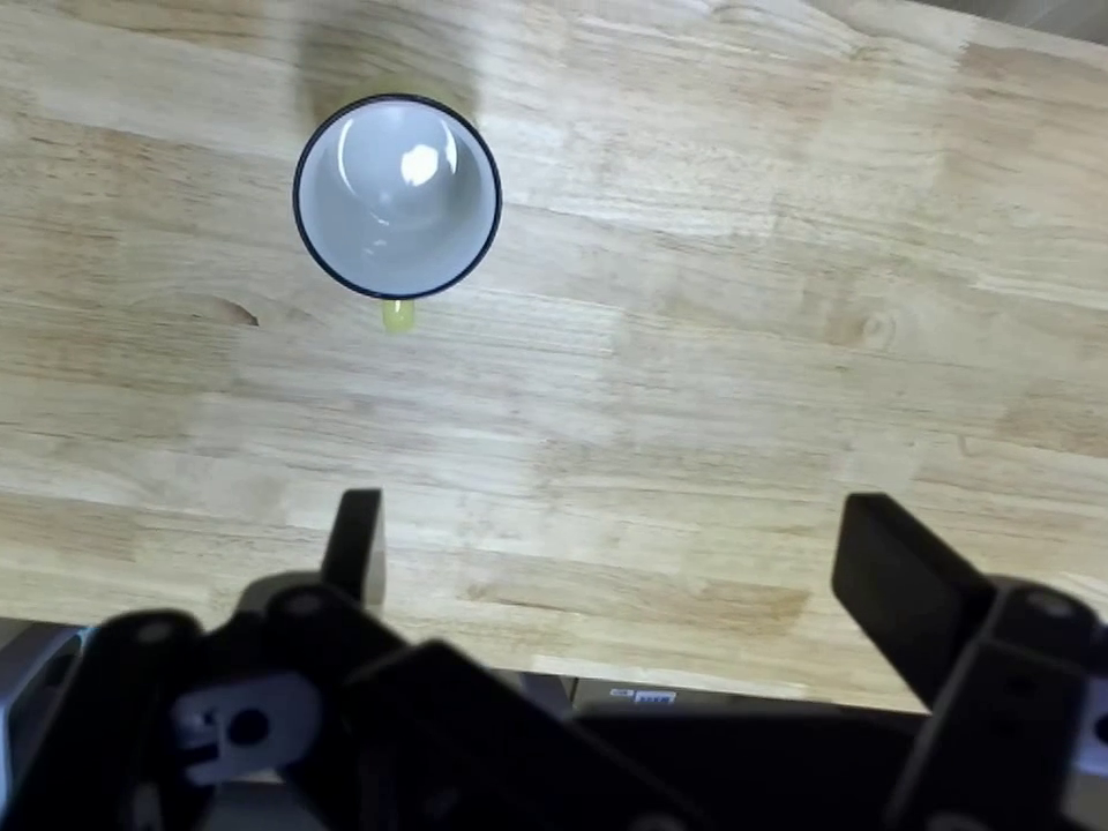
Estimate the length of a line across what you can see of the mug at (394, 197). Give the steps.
True size ≈ 9.7 cm
Edge pixels: (292, 197), (501, 197)
Size in pixels = 501 − 292 = 209 px
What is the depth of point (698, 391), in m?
0.56
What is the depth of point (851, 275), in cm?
51.6
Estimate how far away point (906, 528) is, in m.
0.14
